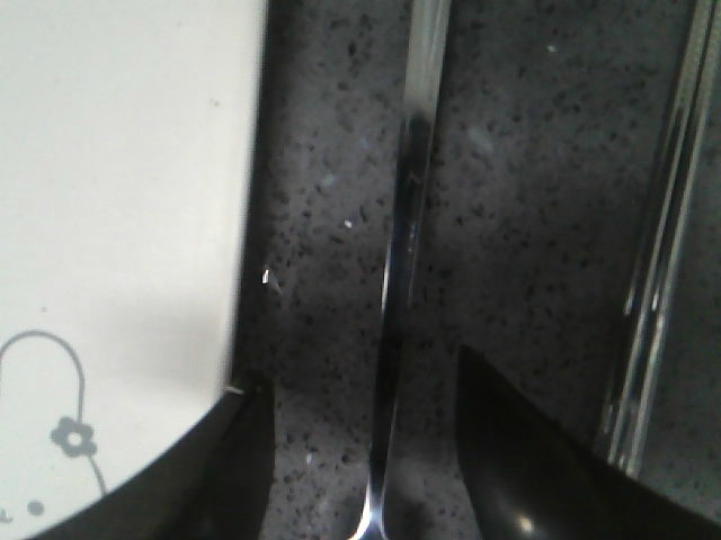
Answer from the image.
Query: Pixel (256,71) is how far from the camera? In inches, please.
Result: The z-distance from the camera to pixel (256,71) is 5.0 inches.
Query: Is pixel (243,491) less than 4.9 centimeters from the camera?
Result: no
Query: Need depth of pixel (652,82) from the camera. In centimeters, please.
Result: The estimated depth of pixel (652,82) from the camera is 13.0 centimeters.
